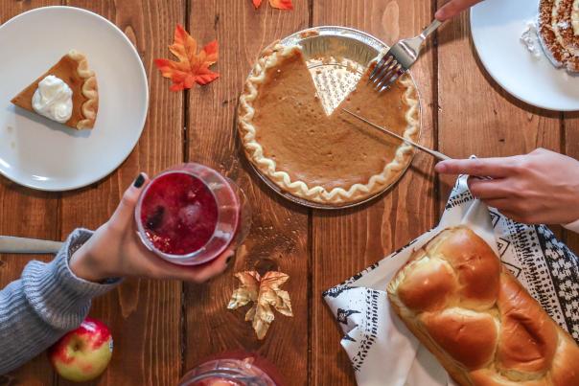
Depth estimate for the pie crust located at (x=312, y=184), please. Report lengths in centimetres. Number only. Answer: 114.4
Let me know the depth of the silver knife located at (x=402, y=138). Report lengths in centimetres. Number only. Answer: 112.6
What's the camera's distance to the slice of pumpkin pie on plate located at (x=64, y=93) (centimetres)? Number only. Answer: 112.3
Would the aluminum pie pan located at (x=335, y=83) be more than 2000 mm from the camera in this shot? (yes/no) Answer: No.
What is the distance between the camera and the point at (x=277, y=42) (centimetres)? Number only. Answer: 115.0
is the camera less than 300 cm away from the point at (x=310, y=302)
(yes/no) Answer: Yes.
